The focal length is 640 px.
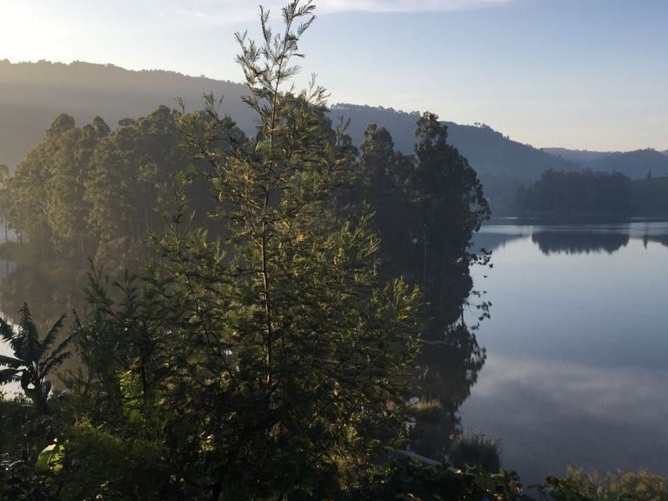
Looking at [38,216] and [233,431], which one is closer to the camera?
[233,431]

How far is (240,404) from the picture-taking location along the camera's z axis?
16.7ft

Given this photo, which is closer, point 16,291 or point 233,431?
point 233,431

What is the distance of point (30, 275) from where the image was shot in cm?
6668

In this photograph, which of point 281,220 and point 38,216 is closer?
point 281,220

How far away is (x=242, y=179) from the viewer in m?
5.65

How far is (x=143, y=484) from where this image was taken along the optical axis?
4.51 metres

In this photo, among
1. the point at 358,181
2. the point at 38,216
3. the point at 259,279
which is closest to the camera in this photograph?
the point at 259,279

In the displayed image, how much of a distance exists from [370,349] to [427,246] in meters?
49.1

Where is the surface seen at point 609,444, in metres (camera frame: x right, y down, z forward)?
(10.95, 7.69, 25.05)

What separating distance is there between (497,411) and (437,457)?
7.28 meters

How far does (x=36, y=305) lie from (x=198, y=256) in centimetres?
4975

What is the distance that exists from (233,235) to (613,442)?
24.2m

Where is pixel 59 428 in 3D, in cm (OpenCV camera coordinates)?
(-362, 235, 849)

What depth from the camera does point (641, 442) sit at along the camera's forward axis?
25.3 meters

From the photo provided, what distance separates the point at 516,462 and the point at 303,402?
20253 millimetres

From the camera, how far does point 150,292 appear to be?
17.3 feet

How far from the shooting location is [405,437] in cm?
648

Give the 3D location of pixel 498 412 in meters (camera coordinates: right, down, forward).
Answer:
(7.50, 7.37, 28.79)

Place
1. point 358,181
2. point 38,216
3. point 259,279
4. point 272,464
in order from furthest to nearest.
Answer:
point 38,216 > point 358,181 > point 259,279 > point 272,464

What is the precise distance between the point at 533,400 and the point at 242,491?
28435mm

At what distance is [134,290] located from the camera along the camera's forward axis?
17.7 feet

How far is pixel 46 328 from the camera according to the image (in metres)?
42.2
